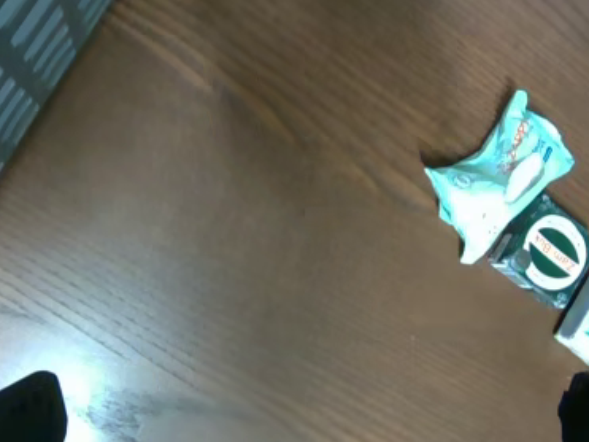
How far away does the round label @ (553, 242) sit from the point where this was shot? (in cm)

38.2 cm

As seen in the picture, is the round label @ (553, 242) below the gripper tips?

No

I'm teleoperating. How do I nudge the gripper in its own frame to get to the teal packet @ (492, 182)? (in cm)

13.0 cm to the right; 6.4 cm down; 26.9 cm forward

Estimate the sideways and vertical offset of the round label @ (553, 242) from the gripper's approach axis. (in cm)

18.1 cm to the right; 11.0 cm down

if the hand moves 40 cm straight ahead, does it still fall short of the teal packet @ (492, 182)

No

